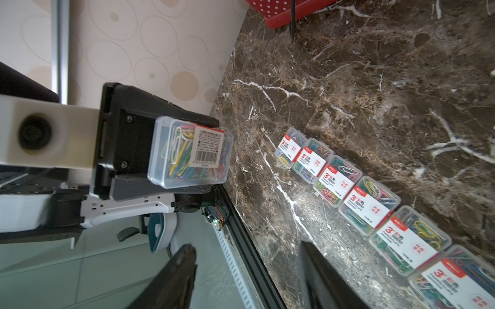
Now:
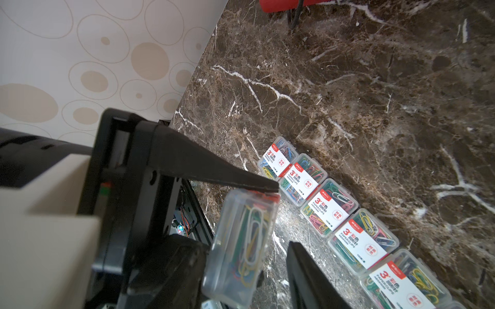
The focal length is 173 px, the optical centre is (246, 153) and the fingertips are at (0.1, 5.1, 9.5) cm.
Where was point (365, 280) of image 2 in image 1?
[376, 240]
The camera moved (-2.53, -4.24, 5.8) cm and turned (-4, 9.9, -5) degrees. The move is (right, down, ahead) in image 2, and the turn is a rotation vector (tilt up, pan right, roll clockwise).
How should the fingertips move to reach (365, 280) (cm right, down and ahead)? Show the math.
In image 1: (376, 240)
Lens distortion: small
Corrected for the turn = (376, 240) rotated by (4, -9.9, 5) degrees = (325, 226)
Parallax in y = 226 − 280 = -54 px
Pixels from centre = 226 − 153 = 73 px
Depth = (focal length × move down − pixels from centre × move ahead) / parallax = (173 × (-4.24) − 73 × 5.8) / (-54) = (-733.52 − 423.4) / (-54) = -1156.92 / (-54) = 21.4 cm
Right of the camera ≈ 14.7 cm
Down from the camera ≈ 14.7 cm
Offset = (right, down, depth) − fingertips = (14.7, 14.7, 21.4) − (0.1, 5.1, 9.5) = (14.6, 9.6, 11.9) cm
Between the fingers? no
